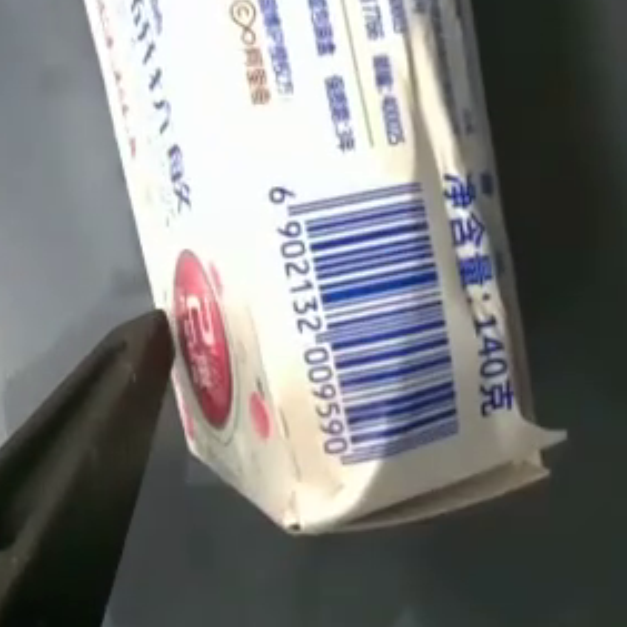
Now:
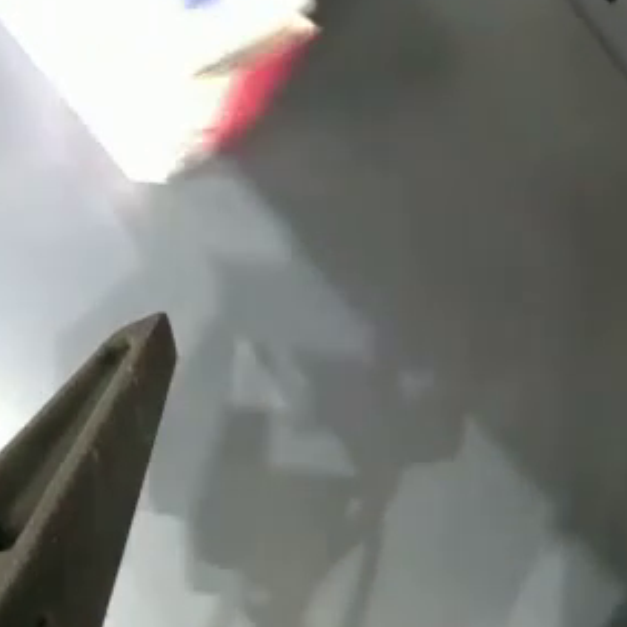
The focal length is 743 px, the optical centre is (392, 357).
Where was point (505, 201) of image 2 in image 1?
[606, 519]
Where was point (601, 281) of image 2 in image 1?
out of view
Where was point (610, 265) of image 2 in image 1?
out of view
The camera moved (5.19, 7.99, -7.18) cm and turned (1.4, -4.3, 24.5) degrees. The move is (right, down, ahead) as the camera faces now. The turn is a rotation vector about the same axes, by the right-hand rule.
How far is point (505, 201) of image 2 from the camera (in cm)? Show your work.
Match in image 1: (606, 519)
Lens distortion: small
With the camera's turn undone = (606, 519) rotated by (-1.4, 4.3, -24.5) degrees = (721, 423)
Disparity in y = 423 - 201 = 222 px
Pixels from centre = 423 - 357 = 66 px
Depth = (focal length · move down - pixels from centre · move ahead) / disparity = (743 · 7.99 - 66 · (-7.18)) / 222 = (5936.57 - (-473.88)) / 222 = 6410.45 / 222 = 28.9 cm
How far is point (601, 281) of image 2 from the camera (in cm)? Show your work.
Match in image 1: out of view, so can't triangulate
Depth ≈ 30.0 cm
